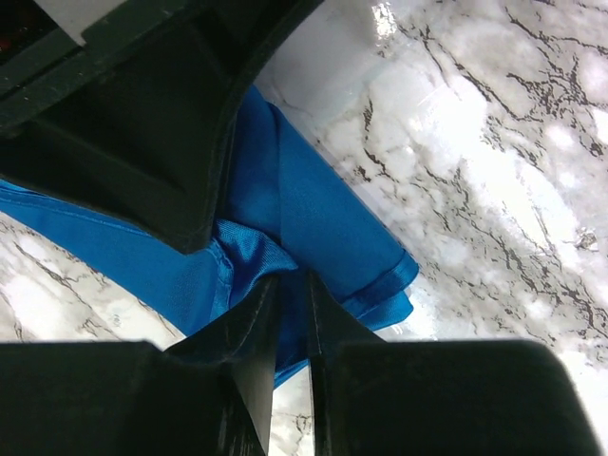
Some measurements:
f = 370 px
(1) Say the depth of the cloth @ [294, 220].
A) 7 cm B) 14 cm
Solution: B
